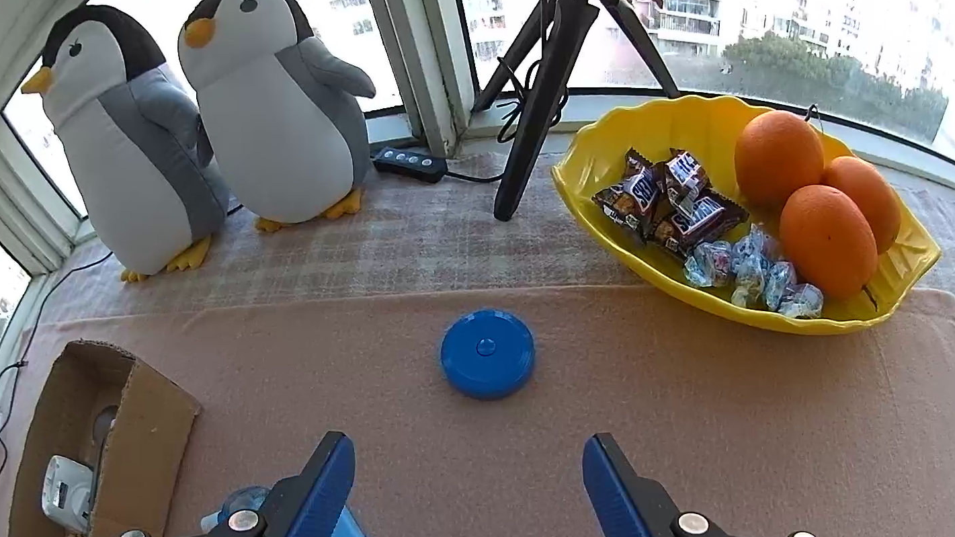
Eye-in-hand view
Input: If this photo were flipped vertically, which side would the yellow bowl at (706, 126) be on, right or left?
1) right
2) left
Output: 1) right
Input: Moving the yellow bowl at (706, 126) the greatest distance sideways to touch a side border, which border, right or left, would it touch?
1) right
2) left
Output: 2) left
